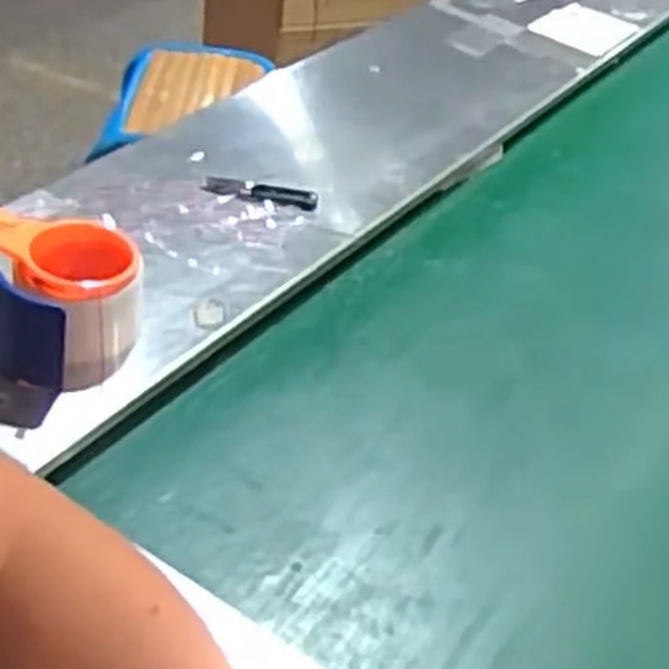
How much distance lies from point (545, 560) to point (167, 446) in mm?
271

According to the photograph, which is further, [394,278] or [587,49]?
[587,49]

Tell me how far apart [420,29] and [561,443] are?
2.279 ft

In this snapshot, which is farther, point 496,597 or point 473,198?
point 473,198

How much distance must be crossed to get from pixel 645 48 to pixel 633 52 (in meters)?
0.029

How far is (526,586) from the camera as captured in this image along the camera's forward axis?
695mm

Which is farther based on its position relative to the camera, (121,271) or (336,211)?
(336,211)

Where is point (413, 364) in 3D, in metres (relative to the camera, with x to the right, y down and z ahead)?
(0.063, 0.024, 0.850)

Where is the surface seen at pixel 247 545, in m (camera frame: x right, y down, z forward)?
(-0.056, 0.136, 0.686)

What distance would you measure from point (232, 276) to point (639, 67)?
73.9cm

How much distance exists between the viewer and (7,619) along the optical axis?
0.423m

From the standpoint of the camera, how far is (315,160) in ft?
3.340

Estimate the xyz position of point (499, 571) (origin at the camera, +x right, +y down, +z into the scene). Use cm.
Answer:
(10.9, 15.7, 70.2)

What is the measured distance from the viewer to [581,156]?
115.9cm

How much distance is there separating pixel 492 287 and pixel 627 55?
1.903 ft

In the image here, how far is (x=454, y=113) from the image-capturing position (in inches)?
45.21

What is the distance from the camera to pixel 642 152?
1.187 metres

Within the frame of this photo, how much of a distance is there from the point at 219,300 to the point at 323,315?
3.49 inches

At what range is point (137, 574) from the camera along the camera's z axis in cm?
44.5

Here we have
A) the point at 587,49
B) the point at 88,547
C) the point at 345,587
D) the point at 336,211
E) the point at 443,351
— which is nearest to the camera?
the point at 88,547

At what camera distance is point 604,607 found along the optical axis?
687 millimetres

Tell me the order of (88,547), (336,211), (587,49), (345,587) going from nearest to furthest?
(88,547) < (345,587) < (336,211) < (587,49)

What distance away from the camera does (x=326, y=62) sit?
120.0cm
